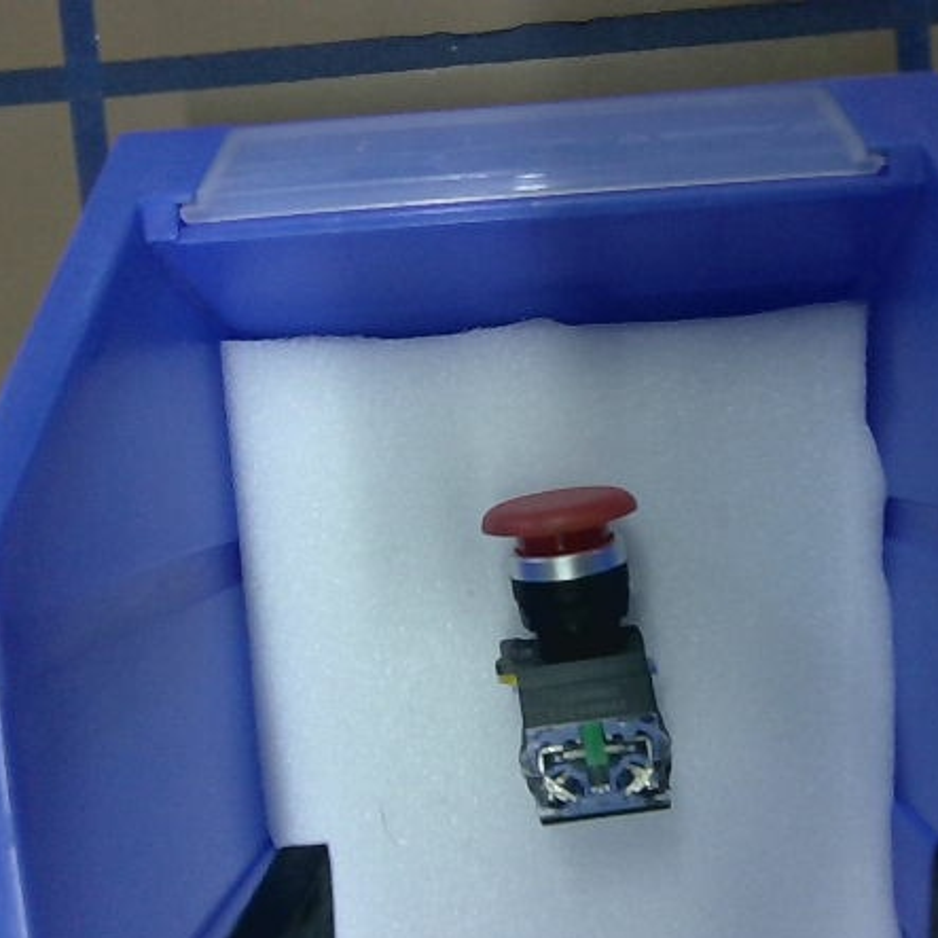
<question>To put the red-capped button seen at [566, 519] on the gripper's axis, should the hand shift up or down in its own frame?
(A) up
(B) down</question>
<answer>A</answer>
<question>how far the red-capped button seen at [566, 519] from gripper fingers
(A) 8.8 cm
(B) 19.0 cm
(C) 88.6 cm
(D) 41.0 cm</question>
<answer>A</answer>
